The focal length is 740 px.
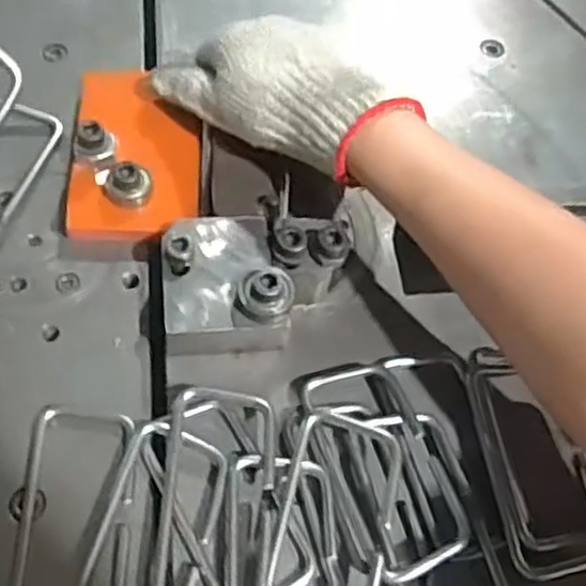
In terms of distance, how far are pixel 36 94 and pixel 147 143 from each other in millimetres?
86

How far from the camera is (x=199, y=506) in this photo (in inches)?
14.16

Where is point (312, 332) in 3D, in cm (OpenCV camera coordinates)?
(1.1, 2.2, 41.4)

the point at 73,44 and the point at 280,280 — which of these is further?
the point at 73,44

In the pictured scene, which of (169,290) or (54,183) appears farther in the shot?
(54,183)

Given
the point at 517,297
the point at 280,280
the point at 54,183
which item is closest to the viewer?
the point at 517,297

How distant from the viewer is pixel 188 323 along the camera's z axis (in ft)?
1.239

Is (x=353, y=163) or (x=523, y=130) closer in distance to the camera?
(x=353, y=163)

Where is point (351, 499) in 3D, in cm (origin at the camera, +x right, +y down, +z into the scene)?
(2.8, 10.0, 36.2)

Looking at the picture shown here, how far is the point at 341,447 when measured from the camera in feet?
1.260

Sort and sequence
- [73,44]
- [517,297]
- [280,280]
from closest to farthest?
[517,297] < [280,280] < [73,44]

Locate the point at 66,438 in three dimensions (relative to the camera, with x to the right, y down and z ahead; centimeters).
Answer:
(-11.4, 7.3, 36.5)

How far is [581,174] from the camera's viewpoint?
0.480 m

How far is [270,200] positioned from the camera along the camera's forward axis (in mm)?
419

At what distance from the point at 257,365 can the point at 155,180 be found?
0.128m

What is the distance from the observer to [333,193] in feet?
1.481

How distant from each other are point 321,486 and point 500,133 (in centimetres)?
28.1

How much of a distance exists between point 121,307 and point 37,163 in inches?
4.43

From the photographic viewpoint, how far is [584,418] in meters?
0.321

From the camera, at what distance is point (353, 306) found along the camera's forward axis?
423mm

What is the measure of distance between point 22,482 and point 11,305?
0.100 metres

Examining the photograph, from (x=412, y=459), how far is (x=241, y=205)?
168 mm

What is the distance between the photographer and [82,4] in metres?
0.517
